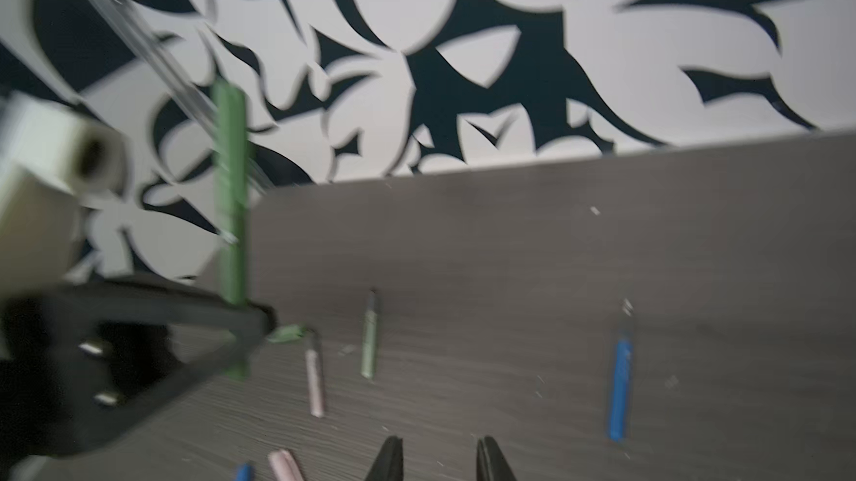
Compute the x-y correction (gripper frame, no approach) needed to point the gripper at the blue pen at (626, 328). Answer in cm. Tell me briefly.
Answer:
Move the gripper 18.4cm right and 10.7cm down.
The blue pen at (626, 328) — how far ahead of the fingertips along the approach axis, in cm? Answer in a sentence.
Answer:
Depth-wise, along the approach, the blue pen at (626, 328) lies in front of the fingers by 19.5cm.
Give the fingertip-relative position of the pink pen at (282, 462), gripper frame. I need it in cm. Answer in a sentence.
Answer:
The end effector reaches the pink pen at (282, 462) with its fingertips after moving 16.3cm left, 23.8cm down and 15.9cm forward.
